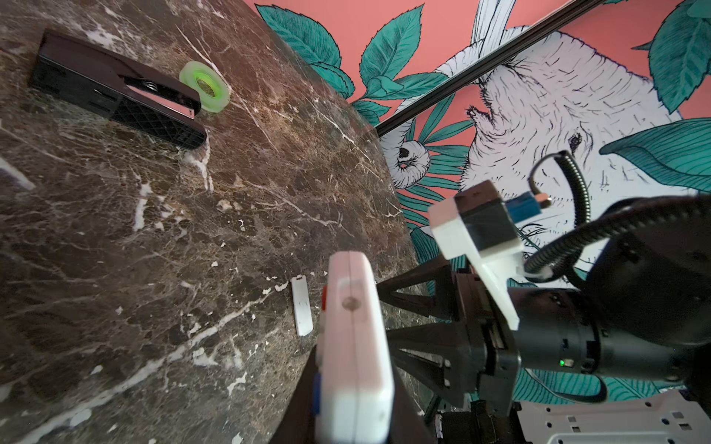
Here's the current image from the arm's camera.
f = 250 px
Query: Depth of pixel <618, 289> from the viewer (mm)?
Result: approximately 145 mm
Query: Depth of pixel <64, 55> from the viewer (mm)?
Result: approximately 162 mm
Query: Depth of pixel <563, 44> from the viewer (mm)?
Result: approximately 685 mm
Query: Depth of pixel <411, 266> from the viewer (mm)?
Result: approximately 681 mm
